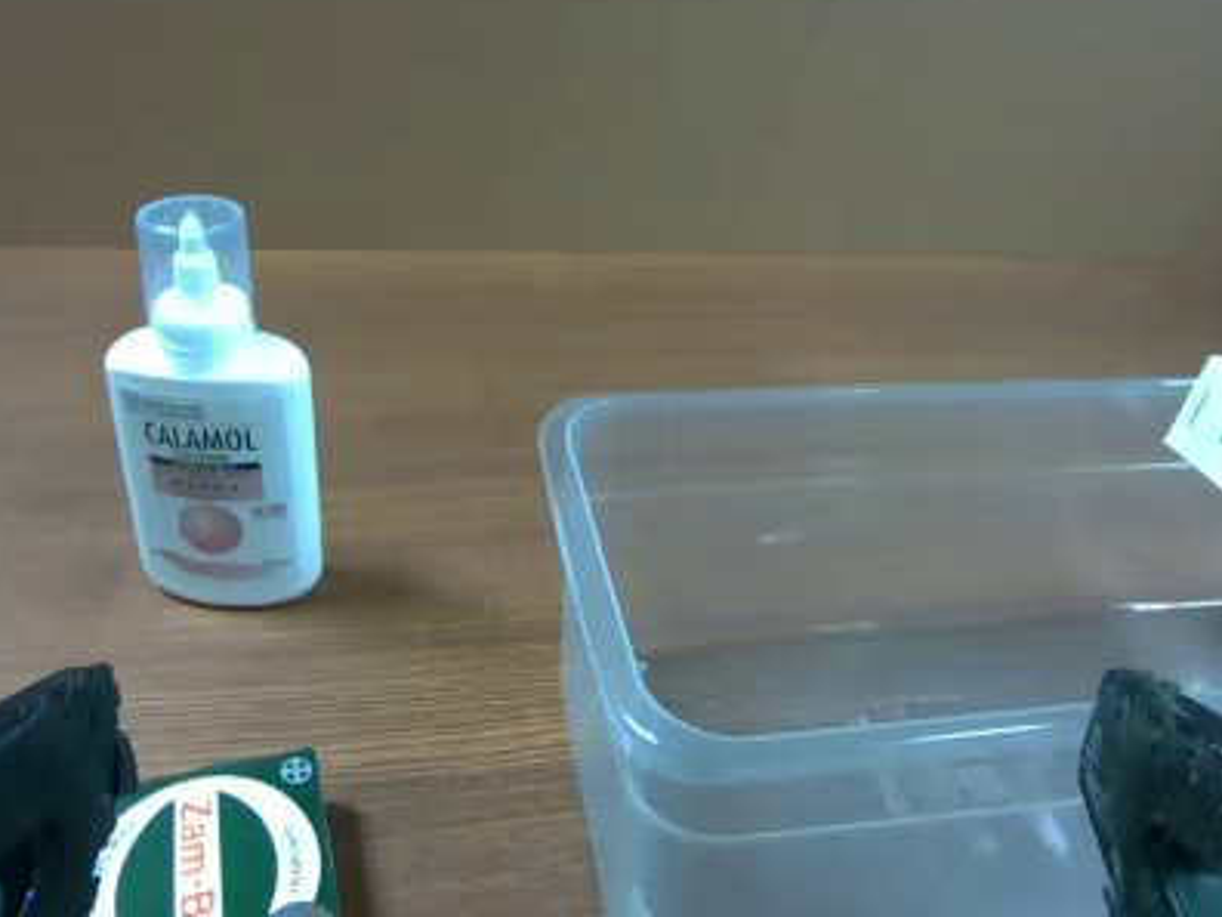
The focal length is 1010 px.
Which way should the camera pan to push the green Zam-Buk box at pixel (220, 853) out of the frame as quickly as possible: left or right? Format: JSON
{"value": "right"}
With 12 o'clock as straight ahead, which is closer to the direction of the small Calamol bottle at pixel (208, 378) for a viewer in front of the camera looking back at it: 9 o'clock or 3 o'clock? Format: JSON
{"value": "3 o'clock"}
